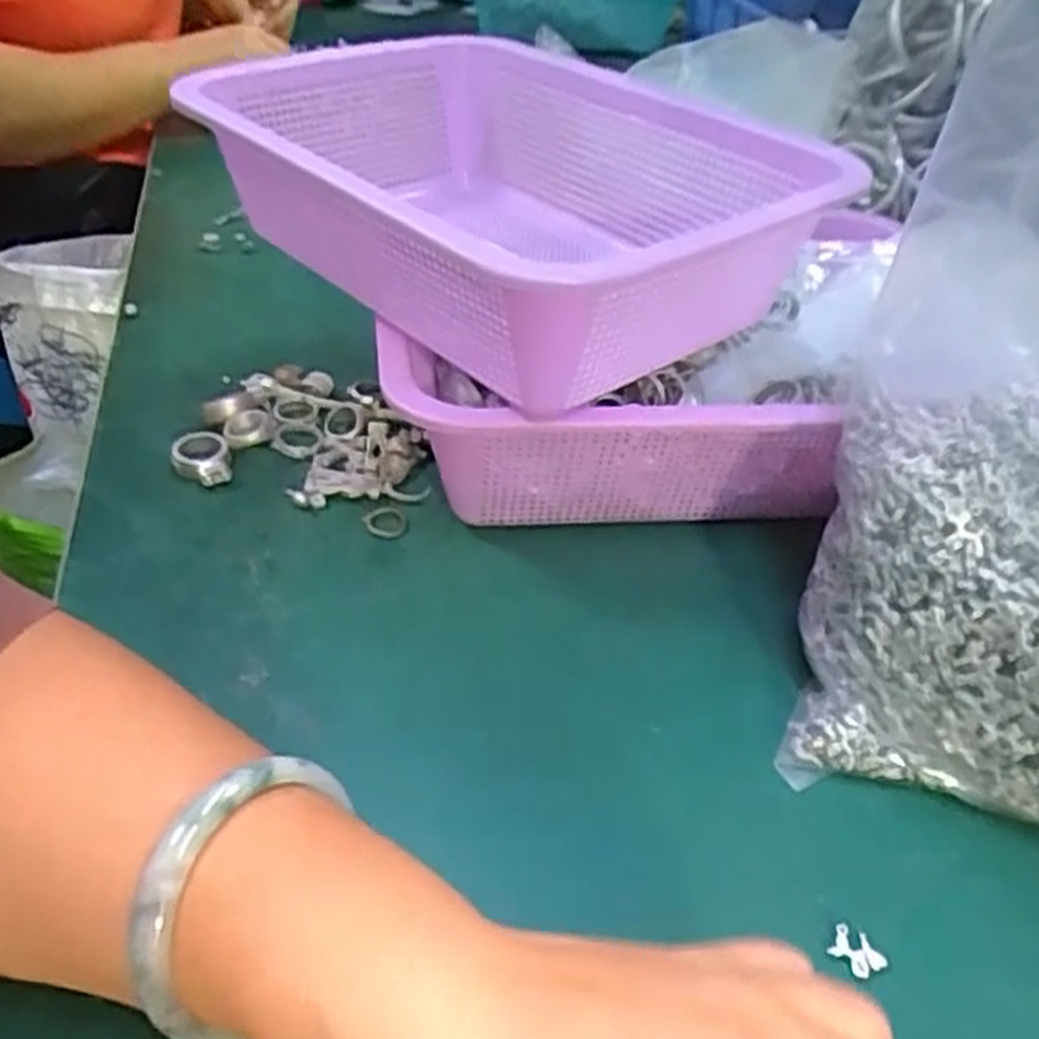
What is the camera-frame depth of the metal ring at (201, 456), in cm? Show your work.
Opposite edges: (170, 459), (231, 459)
True size parallel to the image plane ~ 2.9 cm
Apparent size = 231 - 170 = 61 px
Focal length ~ 910 px
Depth = focal length * true size / apparent size = 910 * 2.9 / 61 = 43.3 cm
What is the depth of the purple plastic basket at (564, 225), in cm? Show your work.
Opposite edges: (172, 98), (772, 305)
True size parallel to the image plane ~ 28.5 cm
Apparent size = sqrt((772 - 172)**2 + (305 - 98)**2) = 635 px
Depth = focal length * true size / apparent size = 910 * 28.5 / 635 = 40.8 cm
